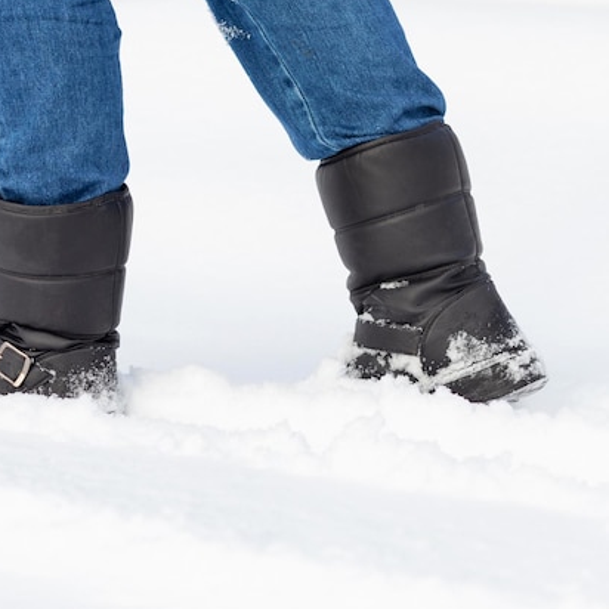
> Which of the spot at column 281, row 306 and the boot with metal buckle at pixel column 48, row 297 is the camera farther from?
spot at column 281, row 306
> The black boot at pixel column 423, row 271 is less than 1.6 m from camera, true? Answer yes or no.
No
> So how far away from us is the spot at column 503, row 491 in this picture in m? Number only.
1.85
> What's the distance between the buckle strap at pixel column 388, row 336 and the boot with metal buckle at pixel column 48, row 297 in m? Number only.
0.34
